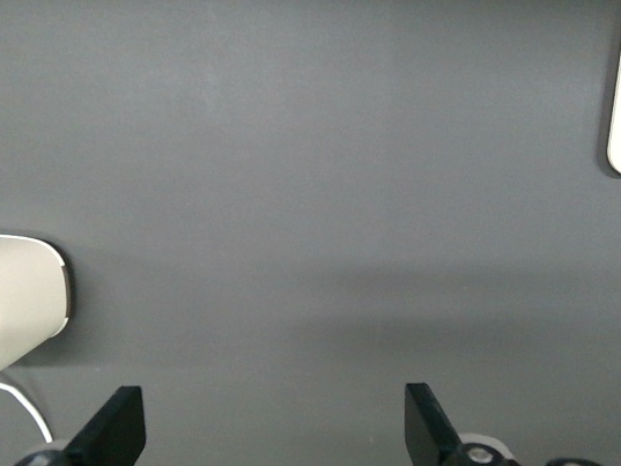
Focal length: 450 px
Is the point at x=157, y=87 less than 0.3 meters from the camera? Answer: nope
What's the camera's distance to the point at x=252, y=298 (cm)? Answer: I'd estimate 58.1 centimeters.
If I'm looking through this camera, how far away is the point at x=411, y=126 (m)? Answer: Somewhere near 0.544 meters.
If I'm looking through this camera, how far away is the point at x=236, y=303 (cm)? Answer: 58.2 centimeters or so.
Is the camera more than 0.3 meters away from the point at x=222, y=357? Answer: yep
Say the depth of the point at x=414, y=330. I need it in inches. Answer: 23.2 inches or so.
